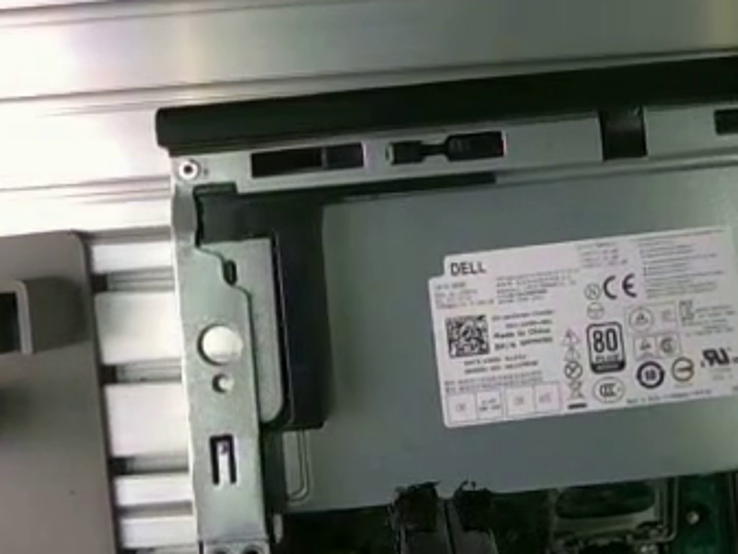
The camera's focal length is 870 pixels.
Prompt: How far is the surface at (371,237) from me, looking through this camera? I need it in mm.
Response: 215 millimetres

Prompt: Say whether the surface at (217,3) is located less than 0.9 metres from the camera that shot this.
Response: yes

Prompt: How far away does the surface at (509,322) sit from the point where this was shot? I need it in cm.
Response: 21.5 centimetres

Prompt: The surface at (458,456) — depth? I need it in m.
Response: 0.217 metres

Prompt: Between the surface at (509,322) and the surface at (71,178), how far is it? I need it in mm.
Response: 234 millimetres

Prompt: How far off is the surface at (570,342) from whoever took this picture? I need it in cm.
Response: 21.5 centimetres

